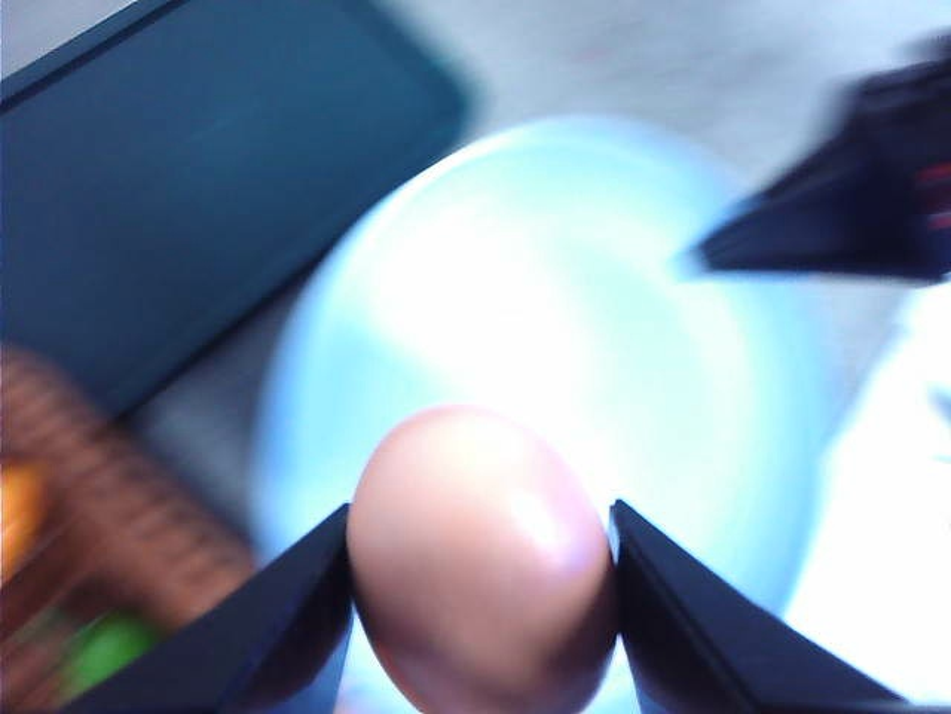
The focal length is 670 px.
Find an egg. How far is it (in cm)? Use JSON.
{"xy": [480, 551], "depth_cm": 9.6}
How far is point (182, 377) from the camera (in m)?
0.311
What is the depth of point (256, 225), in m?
0.337
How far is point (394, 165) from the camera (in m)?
0.361
